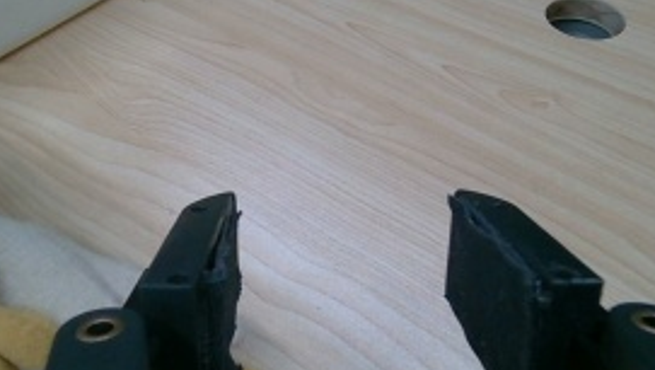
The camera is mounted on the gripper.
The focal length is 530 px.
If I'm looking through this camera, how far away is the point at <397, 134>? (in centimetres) about 29.2 cm
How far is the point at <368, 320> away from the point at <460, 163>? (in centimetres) about 10.3 cm
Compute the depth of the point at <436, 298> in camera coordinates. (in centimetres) about 22.9 cm
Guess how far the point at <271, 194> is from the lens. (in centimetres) about 26.5 cm
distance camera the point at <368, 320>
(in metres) about 0.222 m
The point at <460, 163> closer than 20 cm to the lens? no
